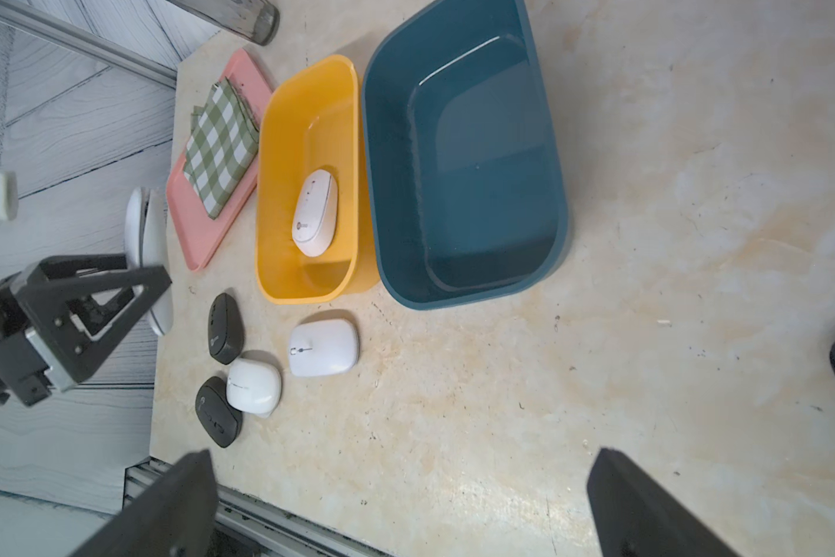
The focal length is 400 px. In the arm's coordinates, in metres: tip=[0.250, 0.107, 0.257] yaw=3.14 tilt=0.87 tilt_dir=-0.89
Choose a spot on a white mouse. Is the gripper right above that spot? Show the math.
White mouse: at (325, 341)
Spot straight below the gripper: (610, 358)
Offset right in the picture ≈ -0.280 m
Offset up in the picture ≈ -0.002 m
Picture right, in the arm's axes = (cos(yaw), sin(yaw)) = (cos(3.14), sin(3.14)) = (-1.000, 0.002)
Picture up, in the arm's axes = (-sin(yaw), cos(yaw)) = (-0.002, -1.000)
Move = offset right × picture right + offset up × picture up = -0.280 × (-1.000, 0.002) + (-0.002) × (-0.002, -1.000) = (0.280, 0.001) m
New position = tip + move = (0.250, 0.107) + (0.280, 0.001) = (0.530, 0.108) m
Distance to move = √(0.280² + 0.001²) = 0.280 m
Lined up (within 0.02 m)? 0.280 ≥ 0.02, so no
